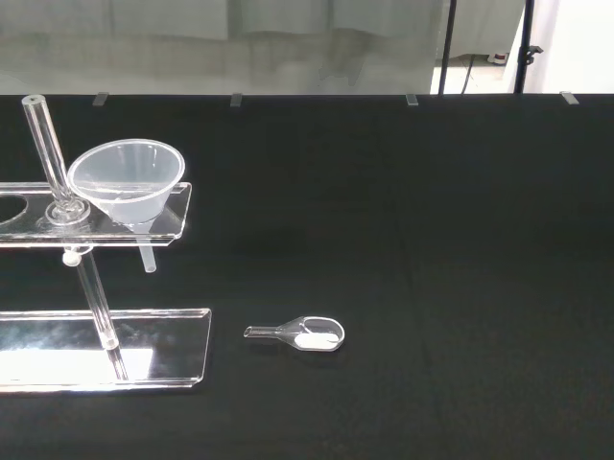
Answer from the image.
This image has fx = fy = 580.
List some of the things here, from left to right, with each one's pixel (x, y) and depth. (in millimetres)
clear acrylic funnel stand: [99, 348], 612 mm
white plastic funnel: [131, 181], 501 mm
clear glass flask: [317, 333], 621 mm
black tripod stand: [527, 52], 1274 mm

